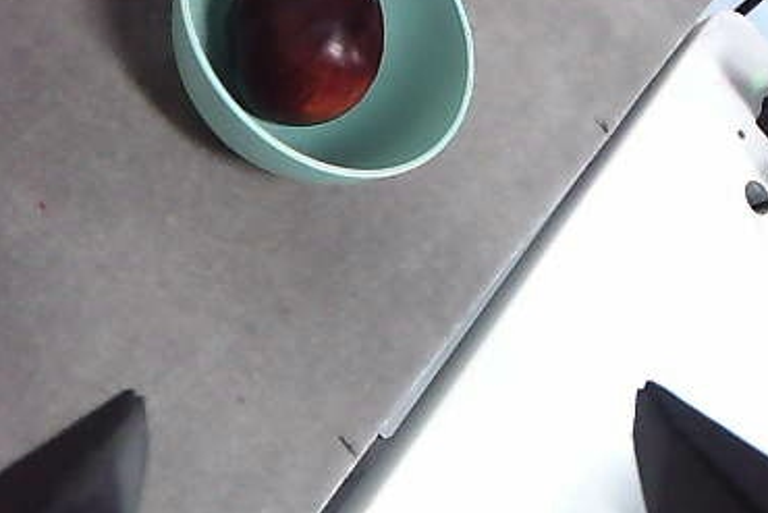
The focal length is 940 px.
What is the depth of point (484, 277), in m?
0.415
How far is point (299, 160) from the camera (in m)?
0.325
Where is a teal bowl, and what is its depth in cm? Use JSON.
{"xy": [407, 117], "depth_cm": 37.9}
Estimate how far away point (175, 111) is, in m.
0.364
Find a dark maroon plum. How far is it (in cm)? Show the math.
Pixel: (306, 17)
Edge pixels: (231, 38), (382, 38)
Size in pixels = 382 - 231 = 151 px
Real size ≈ 5.7 cm
Distance = focal length × real size / size in pixels = 940 × 5.7 / 151 = 35.5 cm
